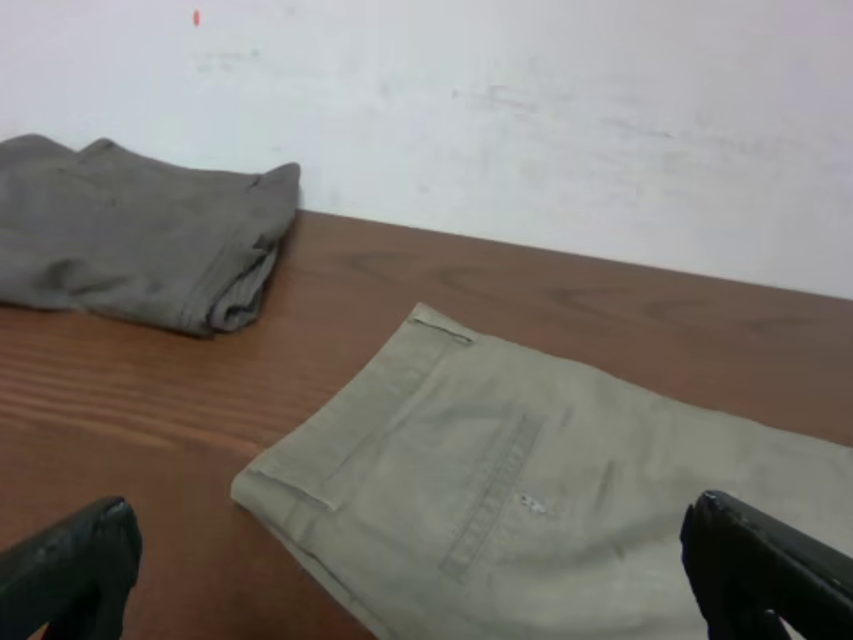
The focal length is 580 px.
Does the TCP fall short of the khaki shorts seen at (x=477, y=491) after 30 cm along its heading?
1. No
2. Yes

1. No

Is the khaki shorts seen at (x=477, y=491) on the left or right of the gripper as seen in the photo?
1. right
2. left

1. right

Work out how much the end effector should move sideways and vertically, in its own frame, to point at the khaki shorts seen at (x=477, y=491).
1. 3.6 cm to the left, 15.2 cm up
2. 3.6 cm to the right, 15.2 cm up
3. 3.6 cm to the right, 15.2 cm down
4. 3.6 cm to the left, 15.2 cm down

3. 3.6 cm to the right, 15.2 cm down

